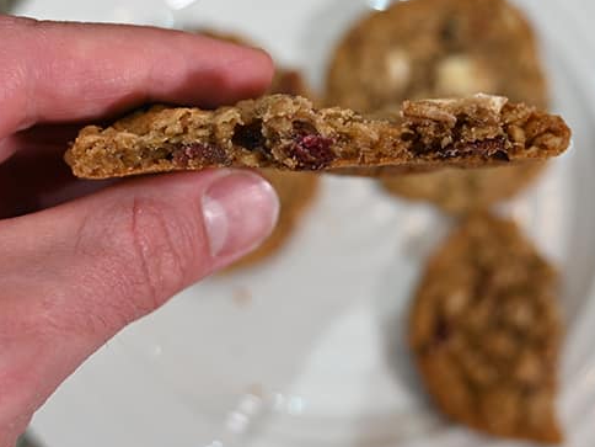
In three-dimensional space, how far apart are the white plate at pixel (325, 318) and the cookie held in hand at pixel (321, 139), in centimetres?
14.4 centimetres
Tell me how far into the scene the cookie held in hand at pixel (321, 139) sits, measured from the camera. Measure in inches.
8.2 inches
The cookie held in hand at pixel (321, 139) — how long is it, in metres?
0.099 metres
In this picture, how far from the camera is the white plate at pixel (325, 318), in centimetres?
34.0 centimetres
